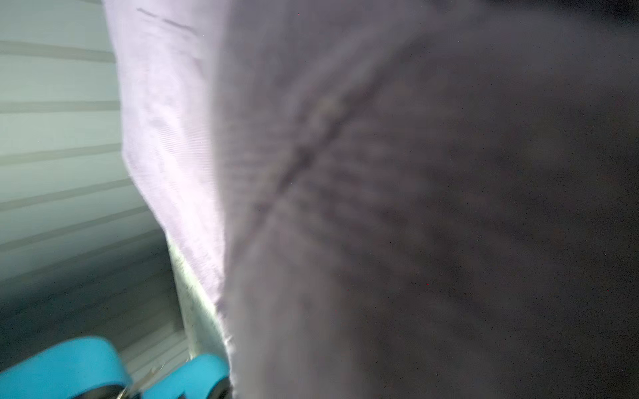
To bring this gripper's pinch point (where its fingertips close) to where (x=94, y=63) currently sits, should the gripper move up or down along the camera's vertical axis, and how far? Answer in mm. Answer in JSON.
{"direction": "up", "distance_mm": 204}

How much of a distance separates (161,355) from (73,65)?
68.2 cm

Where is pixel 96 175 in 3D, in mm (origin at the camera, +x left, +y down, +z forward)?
(314, -27, 332)

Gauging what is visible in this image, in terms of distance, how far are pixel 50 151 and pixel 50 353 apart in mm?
225

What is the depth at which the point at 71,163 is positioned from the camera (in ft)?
1.01

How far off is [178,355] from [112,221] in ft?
1.69

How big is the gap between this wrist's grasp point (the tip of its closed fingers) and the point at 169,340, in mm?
725

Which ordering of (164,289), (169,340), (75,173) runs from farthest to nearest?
(169,340)
(164,289)
(75,173)

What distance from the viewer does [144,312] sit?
51.4 cm

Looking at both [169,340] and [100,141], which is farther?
[169,340]

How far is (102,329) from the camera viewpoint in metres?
0.46

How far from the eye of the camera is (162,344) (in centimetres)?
60.6

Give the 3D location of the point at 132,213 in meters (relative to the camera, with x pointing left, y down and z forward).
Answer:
(0.308, 0.031, 0.394)

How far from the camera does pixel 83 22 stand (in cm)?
25.6

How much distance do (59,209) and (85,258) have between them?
0.10 m

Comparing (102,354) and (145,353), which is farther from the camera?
(145,353)

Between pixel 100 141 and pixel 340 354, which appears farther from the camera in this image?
pixel 100 141

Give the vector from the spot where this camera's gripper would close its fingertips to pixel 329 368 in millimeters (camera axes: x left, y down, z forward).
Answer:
(-7, -6, -33)

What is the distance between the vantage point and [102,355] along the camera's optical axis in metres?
0.26

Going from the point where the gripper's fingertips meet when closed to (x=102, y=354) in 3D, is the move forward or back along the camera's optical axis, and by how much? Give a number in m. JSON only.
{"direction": "forward", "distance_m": 0.168}

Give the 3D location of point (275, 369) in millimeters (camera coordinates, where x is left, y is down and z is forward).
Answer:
(11, 55, 76)

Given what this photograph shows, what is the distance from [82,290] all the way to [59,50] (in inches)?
14.31

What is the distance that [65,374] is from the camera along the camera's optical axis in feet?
0.76

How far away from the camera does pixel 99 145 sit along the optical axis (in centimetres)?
31.8

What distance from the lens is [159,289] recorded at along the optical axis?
0.51 metres

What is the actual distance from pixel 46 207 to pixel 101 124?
133 mm

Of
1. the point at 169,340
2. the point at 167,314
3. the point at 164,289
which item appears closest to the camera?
the point at 164,289
